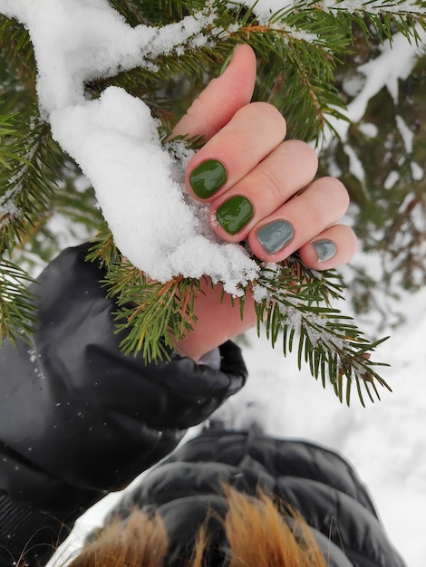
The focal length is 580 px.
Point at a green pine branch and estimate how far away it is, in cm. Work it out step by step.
Pixel: (275, 316)
Endpoints: (104, 283), (376, 346)
Size in the image = sqrt((376 - 104)^2 + (346 - 283)^2) = 279 px
True size: about 9.5 cm
Depth = focal length * true size / size in the image = 580 * 9.5 / 279 = 19.7 cm
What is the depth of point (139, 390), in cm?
26.9
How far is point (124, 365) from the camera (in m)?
0.27
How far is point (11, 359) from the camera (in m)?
0.27
